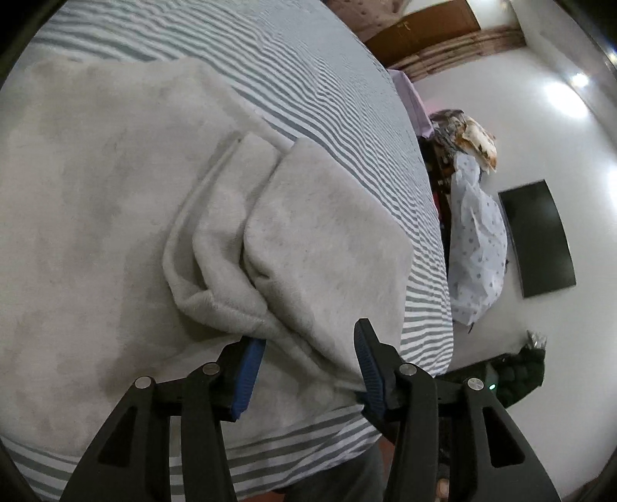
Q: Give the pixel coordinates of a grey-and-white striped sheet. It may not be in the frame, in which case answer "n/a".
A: x=320, y=97
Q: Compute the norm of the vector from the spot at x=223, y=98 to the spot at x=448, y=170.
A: 191.9 cm
